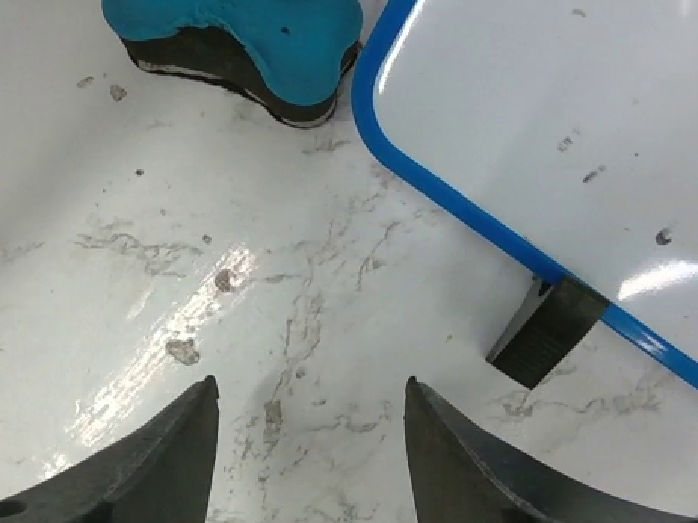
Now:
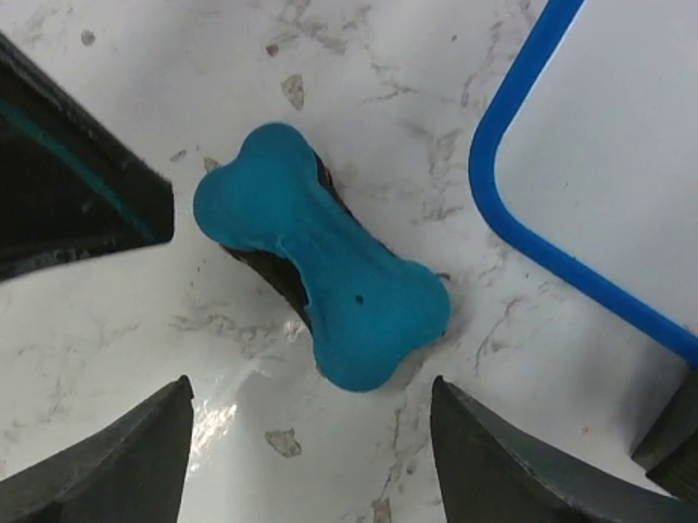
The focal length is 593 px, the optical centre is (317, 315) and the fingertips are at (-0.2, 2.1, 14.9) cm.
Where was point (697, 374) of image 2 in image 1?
[537, 281]
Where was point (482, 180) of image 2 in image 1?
[364, 113]
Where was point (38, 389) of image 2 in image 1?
out of view
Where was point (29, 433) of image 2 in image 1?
out of view
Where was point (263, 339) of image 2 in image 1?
[166, 256]
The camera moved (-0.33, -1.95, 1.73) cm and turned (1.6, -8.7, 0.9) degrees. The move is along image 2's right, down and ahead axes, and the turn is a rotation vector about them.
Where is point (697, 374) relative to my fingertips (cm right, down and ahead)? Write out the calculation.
In image 1: (537, 281)
Lens distortion: small
Corrected for the turn = (537, 281) rotated by (-1.6, 8.7, -0.9) degrees = (646, 291)
Parallax in y = 291 − 374 = -83 px
Pixels from centre = 291 − 315 = -24 px
Depth = (focal length × move down − pixels from centre × move ahead) ÷ parallax = (593 × (-1.95) − (-24) × 1.73) ÷ (-83) = (-1156.35 − (-41.52)) ÷ (-83) = -1114.83 ÷ (-83) = 13.4 cm
Right of the camera ≈ 8.7 cm
Down from the camera ≈ 1.3 cm
Offset = (right, down, depth) − fingertips = (8.7, 1.3, 13.4) − (-0.2, 2.1, 14.9) = (8.9, -0.8, -1.5) cm
Would closing now pinch that exact spot? no
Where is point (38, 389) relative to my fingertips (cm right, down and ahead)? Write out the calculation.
In image 1: out of view, so can't triangulate
Depth by eye ≈ 18.8 cm
Right of the camera = (x − centre x) × depth ÷ focal length = (38 − 317) × 18.8 ÷ 593 = -8.8 cm
Down from the camera = (y − centre y) × depth ÷ focal length = (389 − 315) × 18.8 ÷ 593 = 2.3 cm
Offset = (right, down, depth) − fingertips = (-8.8, 2.3, 18.8) − (-0.2, 2.1, 14.9) = (-8.6, 0.2, 3.9) cm
Would closing now pinch that exact spot? no
